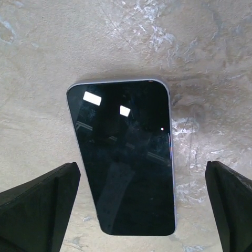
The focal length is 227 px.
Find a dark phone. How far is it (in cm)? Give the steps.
Pixel: (126, 158)
Opposite edges: (83, 161), (171, 156)
Apparent size = sqrt((171 - 83)^2 + (161 - 156)^2) = 88 px
Physical size ≈ 6.9 cm
Distance from the camera = focal length * physical size / apparent size = 227 * 6.9 / 88 = 17.8 cm
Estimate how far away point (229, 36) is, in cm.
14.0
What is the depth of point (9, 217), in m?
0.076
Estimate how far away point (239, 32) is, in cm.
13.9
